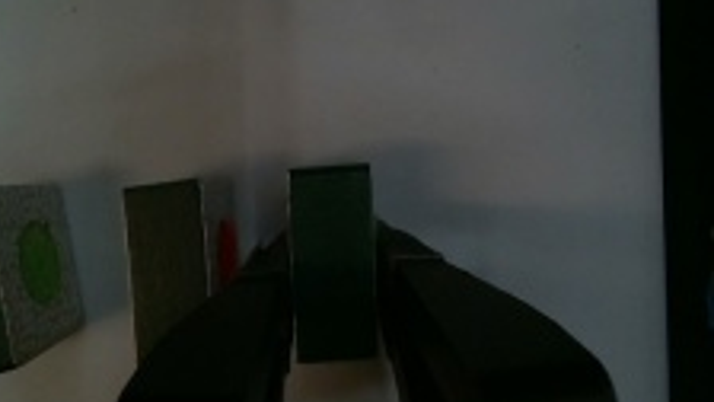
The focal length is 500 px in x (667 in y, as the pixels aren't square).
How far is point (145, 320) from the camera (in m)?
0.128
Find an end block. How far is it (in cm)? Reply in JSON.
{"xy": [329, 250], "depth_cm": 12.0}
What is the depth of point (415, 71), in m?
0.156
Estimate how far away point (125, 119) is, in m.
0.161
